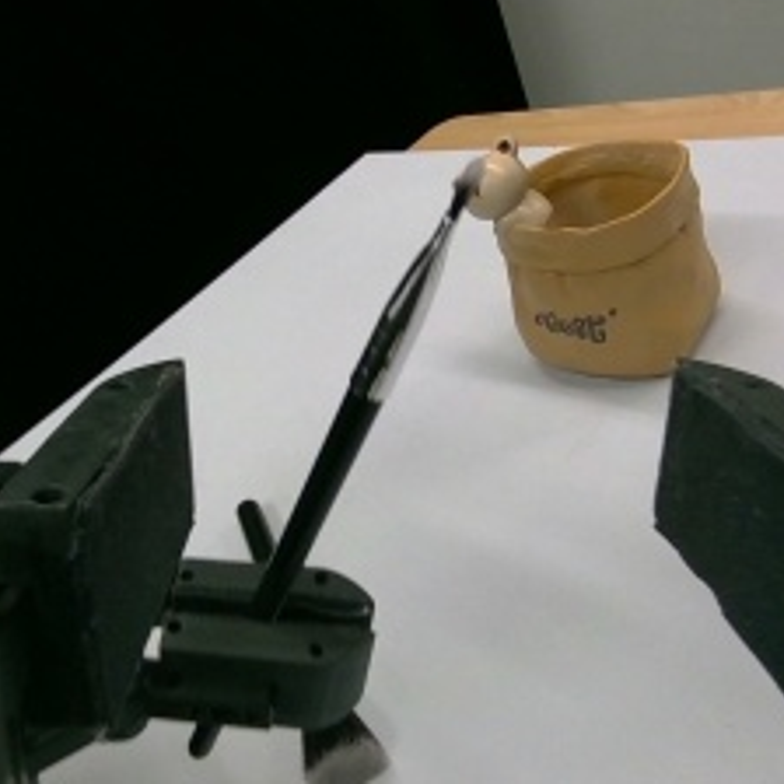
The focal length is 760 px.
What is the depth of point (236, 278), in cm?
58.8
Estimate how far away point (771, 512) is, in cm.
8.0
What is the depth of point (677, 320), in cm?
29.4
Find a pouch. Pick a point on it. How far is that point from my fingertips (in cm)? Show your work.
Where the fingertips would meet: pixel (419, 421), depth ≈ 11.2 cm
Pouch: pixel (607, 274), depth ≈ 28.2 cm
Forward = object depth − fingertip depth = 28.2 − 11.2 = 17.0 cm
Right of the fingertips ≈ 8.4 cm
Down from the fingertips ≈ -4.2 cm
Straight-line distance = √(forward² + right² + down²) = √(17.0² + 8.4² + (-4.2)²) = 19.4 cm
